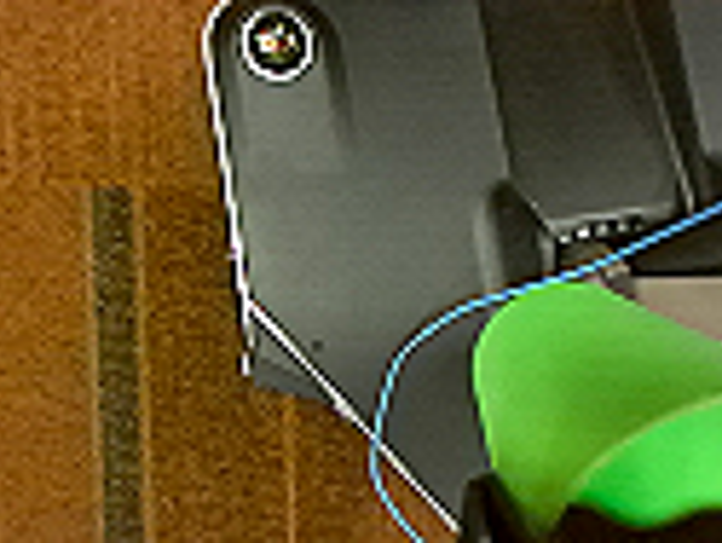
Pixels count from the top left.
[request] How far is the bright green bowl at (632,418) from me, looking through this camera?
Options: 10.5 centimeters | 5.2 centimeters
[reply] 10.5 centimeters
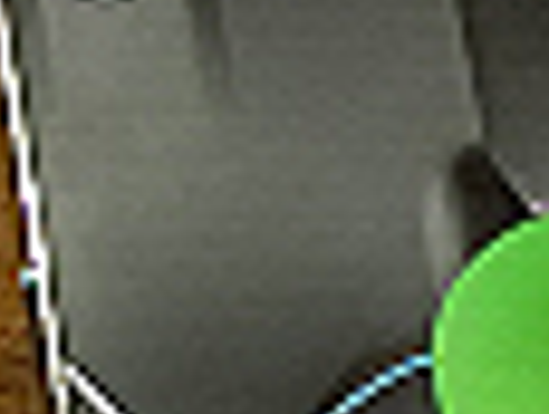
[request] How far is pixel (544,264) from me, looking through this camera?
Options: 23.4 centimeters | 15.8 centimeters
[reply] 15.8 centimeters
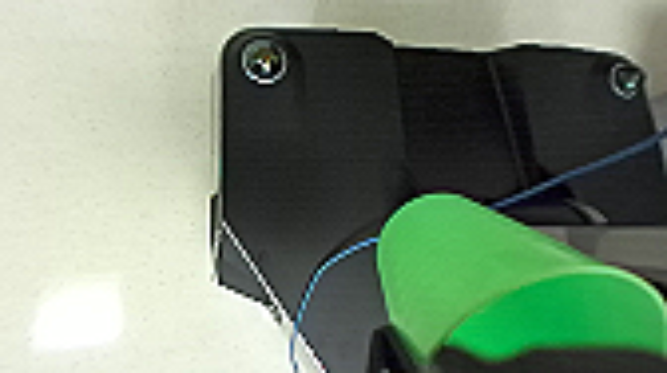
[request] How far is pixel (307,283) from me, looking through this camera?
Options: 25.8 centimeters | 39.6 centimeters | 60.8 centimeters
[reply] 39.6 centimeters
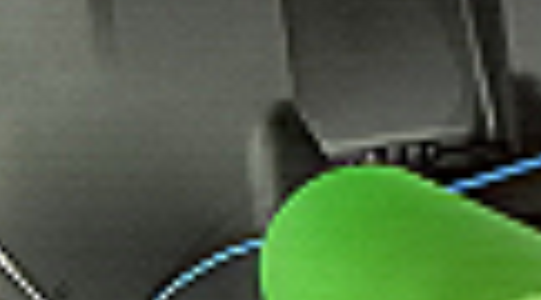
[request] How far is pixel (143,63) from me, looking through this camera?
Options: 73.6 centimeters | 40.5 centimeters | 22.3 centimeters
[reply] 40.5 centimeters
